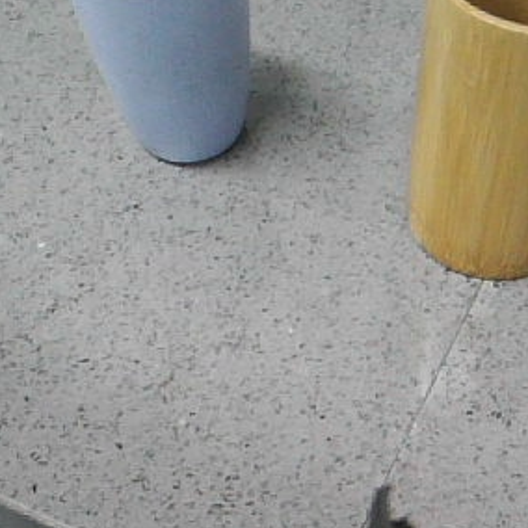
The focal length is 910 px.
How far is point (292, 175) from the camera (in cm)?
44.7
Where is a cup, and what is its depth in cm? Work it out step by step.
Pixel: (166, 54)
Endpoints: (90, 45), (250, 45)
Size in the image = 250 - 90 = 160 px
Actual size ≈ 6.9 cm
Depth = focal length * actual size / size in the image = 910 * 6.9 / 160 = 39.2 cm
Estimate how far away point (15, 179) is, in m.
0.447
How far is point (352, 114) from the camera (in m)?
0.470
